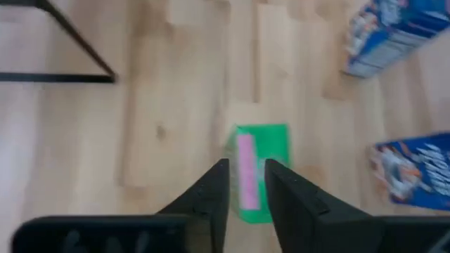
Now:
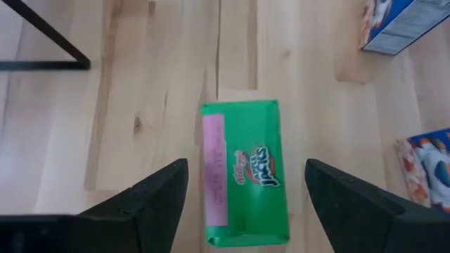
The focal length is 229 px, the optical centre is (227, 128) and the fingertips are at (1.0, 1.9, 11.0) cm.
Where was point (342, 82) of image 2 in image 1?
[327, 99]
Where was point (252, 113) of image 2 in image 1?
[272, 133]
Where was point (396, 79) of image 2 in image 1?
[368, 97]
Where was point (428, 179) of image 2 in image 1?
[386, 176]
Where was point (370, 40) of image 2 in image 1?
[349, 65]
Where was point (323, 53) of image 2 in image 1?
[312, 74]
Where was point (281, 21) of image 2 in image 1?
[279, 46]
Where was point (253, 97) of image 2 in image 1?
[256, 109]
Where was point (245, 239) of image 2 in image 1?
[267, 218]
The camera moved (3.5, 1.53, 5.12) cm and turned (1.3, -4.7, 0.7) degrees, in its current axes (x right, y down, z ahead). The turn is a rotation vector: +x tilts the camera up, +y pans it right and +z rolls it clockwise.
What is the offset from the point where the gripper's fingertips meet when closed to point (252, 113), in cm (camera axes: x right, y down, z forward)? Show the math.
Same point in image 1: (272, 133)
Lens distortion: small
Without the rotation = (272, 133) rotated by (-1.3, 4.7, -0.7) degrees = (292, 138)
Shift in x = 292 - 252 = 40 px
Pixels from centre = 292 - 227 = 65 px
Depth = (focal length * move right - pixels from centre * move ahead) / shift = (229 * 3.5 - 65 * 5.12) / 40 = (801.5 - 332.8) / 40 = 468.7 / 40 = 11.7 cm
Right of the camera = (x - centre x) * depth / focal length = (252 - 227) * 11.7 / 229 = 1.3 cm
Down from the camera = (y - centre y) * depth / focal length = (113 - 128) * 11.7 / 229 = -0.8 cm
From the fingertips = (right, down, depth) - fingertips = (1.3, -0.8, 11.7) - (1.0, 1.9, 11.0) = (0.3, -2.7, 0.7) cm
Between the fingers? no
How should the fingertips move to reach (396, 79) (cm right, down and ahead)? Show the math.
Same point in image 1: (368, 97)
Lens distortion: small
Without the rotation = (368, 97) rotated by (-1.3, 4.7, -0.7) degrees = (394, 99)
Shift in y = 99 - 79 = 20 px
Pixels from centre = 99 - 128 = -29 px
Depth = (focal length * move down - pixels from centre * move ahead) / shift = (229 * 1.53 - (-29) * 5.12) / 20 = (350.37 - (-148.48)) / 20 = 498.85 / 20 = 24.9 cm
Right of the camera: about 18.7 cm
Down from the camera: about -5.5 cm
From the fingertips = (right, down, depth) - fingertips = (18.7, -5.5, 24.9) - (1.0, 1.9, 11.0) = (17.7, -7.4, 13.9) cm
Between the fingers? no
